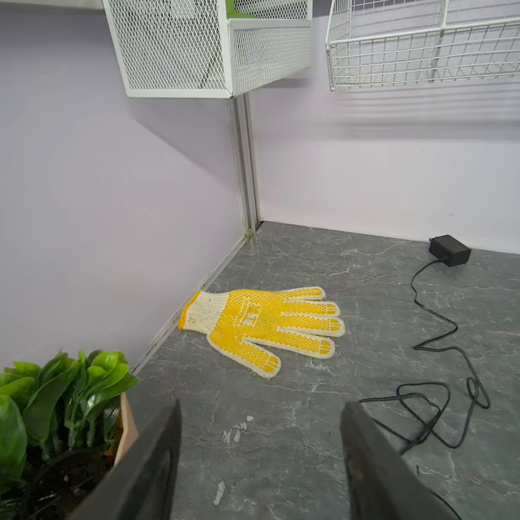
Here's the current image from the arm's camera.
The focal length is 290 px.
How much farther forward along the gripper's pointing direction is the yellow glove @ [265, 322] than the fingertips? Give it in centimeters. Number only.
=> 27.6
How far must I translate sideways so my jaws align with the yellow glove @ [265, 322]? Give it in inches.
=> right: 0.8
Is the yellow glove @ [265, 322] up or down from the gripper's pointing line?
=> down
